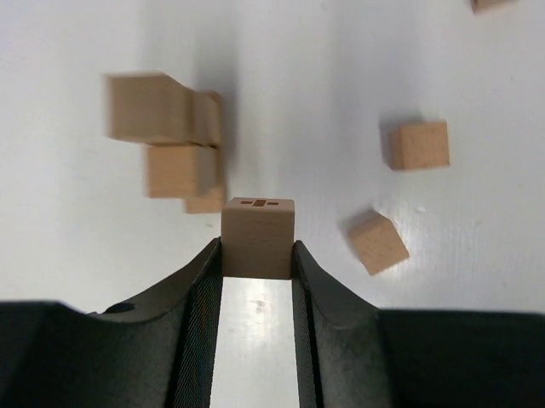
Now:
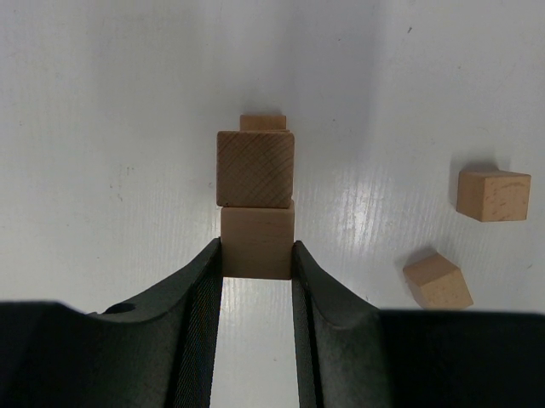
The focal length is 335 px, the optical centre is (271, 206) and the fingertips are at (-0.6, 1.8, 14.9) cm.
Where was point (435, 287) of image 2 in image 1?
[366, 239]
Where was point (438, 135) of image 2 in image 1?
[365, 99]
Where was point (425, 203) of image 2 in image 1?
[361, 165]
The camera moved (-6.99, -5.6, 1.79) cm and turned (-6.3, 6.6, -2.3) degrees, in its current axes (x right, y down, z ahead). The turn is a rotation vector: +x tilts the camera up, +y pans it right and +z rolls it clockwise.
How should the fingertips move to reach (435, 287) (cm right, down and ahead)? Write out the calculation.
Same point in image 1: (366, 239)
Lens distortion: small
With the camera's turn undone = (366, 239) rotated by (6.3, -6.6, 2.3) degrees = (324, 205)
Parallax in x = 324 - 435 = -111 px
Pixels from centre = 324 - 271 = 53 px
Depth = (focal length * move right - pixels from centre * move ahead) / parallax = (335 * (-6.99) - 53 * 1.79) / (-111) = (-2341.65 - 94.87) / (-111) = -2436.52 / (-111) = 22.0 cm
Right of the camera = (x - centre x) * depth / focal length = (435 - 271) * 22.0 / 335 = 10.8 cm
Down from the camera = (y - centre y) * depth / focal length = (287 - 206) * 22.0 / 335 = 5.3 cm
Offset = (right, down, depth) - fingertips = (10.8, 5.3, 22.0) - (-0.6, 1.8, 14.9) = (11.4, 3.5, 7.1) cm
Would the fingertips close on that exact spot? no
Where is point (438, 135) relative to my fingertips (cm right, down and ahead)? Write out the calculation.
Same point in image 1: (365, 99)
Lens distortion: small
With the camera's turn undone = (365, 99) rotated by (6.3, -6.6, 2.3) degrees = (332, 63)
Parallax in x = 332 - 438 = -106 px
Pixels from centre = 332 - 271 = 61 px
Depth = (focal length * move right - pixels from centre * move ahead) / parallax = (335 * (-6.99) - 61 * 1.79) / (-106) = (-2341.65 - 109.19) / (-106) = -2450.84 / (-106) = 23.1 cm
Right of the camera = (x - centre x) * depth / focal length = (438 - 271) * 23.1 / 335 = 11.5 cm
Down from the camera = (y - centre y) * depth / focal length = (135 - 206) * 23.1 / 335 = -4.9 cm
Offset = (right, down, depth) - fingertips = (11.5, -4.9, 23.1) - (-0.6, 1.8, 14.9) = (12.1, -6.7, 8.2) cm
Would the fingertips close on that exact spot? no
